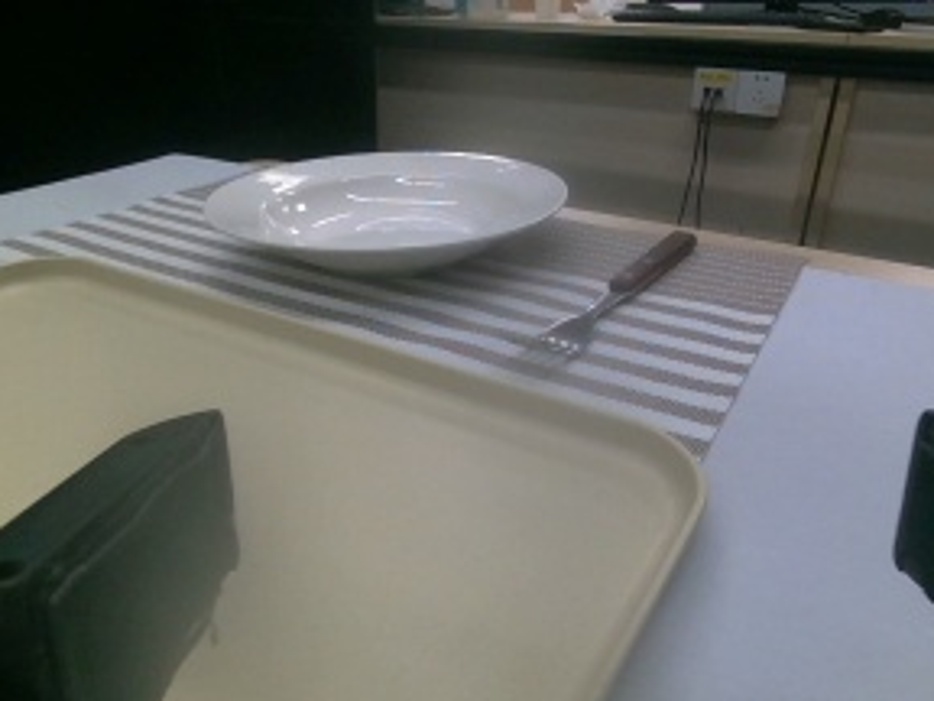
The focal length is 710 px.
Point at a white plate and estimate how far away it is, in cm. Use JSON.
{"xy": [384, 202], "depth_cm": 48.4}
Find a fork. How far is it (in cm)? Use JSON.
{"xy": [611, 296], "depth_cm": 36.6}
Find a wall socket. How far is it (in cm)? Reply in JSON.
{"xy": [734, 89], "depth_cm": 137.0}
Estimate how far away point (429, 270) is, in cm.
39.1
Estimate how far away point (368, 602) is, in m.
0.18
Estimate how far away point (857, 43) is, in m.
1.14
